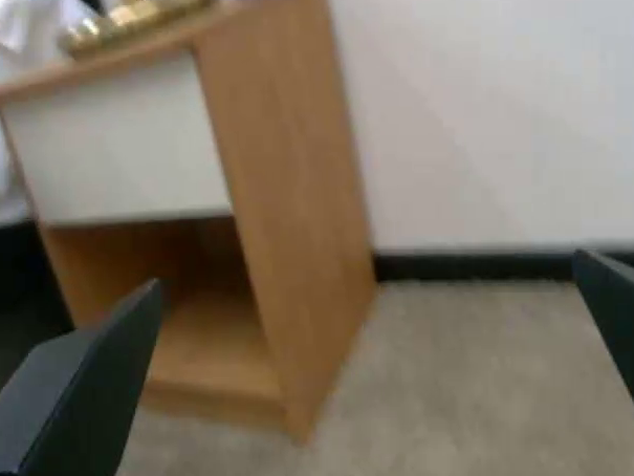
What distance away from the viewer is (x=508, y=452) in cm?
60.9

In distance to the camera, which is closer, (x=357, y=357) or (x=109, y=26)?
(x=109, y=26)

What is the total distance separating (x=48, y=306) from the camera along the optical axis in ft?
3.423

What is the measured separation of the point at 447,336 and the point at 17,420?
0.760m

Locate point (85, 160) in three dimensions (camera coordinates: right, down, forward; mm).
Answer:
(-304, -76, 686)

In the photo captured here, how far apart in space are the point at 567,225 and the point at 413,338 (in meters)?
0.265

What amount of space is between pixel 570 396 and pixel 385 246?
0.372 metres

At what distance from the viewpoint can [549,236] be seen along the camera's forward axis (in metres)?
0.792

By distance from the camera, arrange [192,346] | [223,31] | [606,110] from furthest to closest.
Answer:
[192,346] > [606,110] > [223,31]

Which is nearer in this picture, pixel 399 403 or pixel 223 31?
pixel 223 31

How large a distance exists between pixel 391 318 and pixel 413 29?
0.348 m

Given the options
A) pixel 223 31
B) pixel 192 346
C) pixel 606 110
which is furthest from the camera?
pixel 192 346

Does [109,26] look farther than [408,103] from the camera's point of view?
No

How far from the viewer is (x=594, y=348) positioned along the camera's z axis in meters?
0.688

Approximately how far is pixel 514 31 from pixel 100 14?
30.21 inches

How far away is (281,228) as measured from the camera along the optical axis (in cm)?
68.0

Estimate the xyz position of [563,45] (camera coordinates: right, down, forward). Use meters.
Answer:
(0.332, -0.195, 0.687)

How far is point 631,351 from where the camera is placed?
0.106 meters

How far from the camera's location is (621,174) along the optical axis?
71.4 cm

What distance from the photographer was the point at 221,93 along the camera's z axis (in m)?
0.582

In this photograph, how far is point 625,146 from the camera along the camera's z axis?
0.700 meters

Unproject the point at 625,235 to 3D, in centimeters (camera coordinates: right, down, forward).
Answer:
(44.8, -0.3, 74.3)

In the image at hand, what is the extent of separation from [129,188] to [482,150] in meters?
0.511
